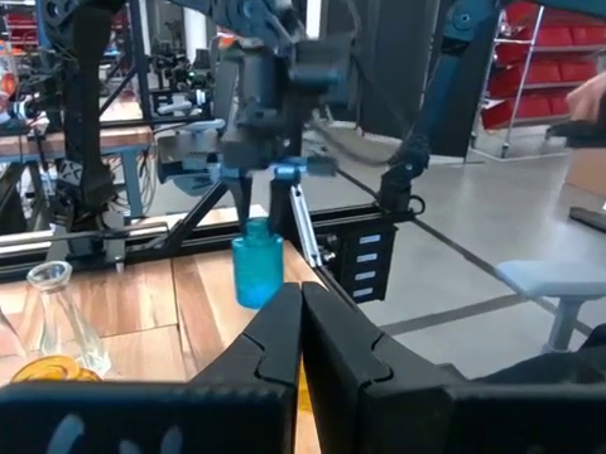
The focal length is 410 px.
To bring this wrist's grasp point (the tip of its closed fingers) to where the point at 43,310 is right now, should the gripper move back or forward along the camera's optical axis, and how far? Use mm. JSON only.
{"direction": "forward", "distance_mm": 239}

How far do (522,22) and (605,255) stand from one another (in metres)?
2.496

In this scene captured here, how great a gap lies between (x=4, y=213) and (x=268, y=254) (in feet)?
5.779

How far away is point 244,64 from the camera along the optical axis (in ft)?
1.465

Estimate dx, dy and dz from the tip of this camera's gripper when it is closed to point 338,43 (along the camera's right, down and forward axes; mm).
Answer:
(35, -208, 313)

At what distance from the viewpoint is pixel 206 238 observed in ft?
2.428

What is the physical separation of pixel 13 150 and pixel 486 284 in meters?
2.321

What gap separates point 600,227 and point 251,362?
355.8cm

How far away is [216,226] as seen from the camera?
77.3 centimetres

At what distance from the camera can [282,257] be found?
2.018ft

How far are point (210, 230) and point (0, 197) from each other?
156.9cm

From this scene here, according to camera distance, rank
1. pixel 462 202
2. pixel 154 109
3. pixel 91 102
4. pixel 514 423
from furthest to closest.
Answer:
pixel 462 202 → pixel 154 109 → pixel 91 102 → pixel 514 423

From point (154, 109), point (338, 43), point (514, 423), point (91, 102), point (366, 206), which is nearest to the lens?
point (514, 423)

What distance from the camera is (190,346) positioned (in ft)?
1.688

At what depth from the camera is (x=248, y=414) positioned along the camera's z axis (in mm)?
35

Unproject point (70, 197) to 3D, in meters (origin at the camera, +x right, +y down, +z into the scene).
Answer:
(-0.361, -0.046, 0.602)

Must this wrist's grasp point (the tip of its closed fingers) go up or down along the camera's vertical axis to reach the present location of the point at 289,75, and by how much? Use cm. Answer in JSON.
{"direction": "up", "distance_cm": 18.3}

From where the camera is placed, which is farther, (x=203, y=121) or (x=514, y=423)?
(x=203, y=121)

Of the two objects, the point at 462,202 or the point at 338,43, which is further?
the point at 462,202

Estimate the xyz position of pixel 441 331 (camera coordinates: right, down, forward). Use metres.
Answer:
(0.622, 0.474, 1.913)

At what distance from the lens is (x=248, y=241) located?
1.924 feet

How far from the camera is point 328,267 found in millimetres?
855

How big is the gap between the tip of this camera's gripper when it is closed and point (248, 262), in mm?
482

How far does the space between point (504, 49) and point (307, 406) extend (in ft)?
15.506

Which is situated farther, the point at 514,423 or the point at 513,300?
the point at 513,300

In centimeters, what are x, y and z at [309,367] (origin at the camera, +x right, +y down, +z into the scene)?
(0.1, 3.1, 9.1)

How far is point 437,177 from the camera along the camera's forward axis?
3922 millimetres
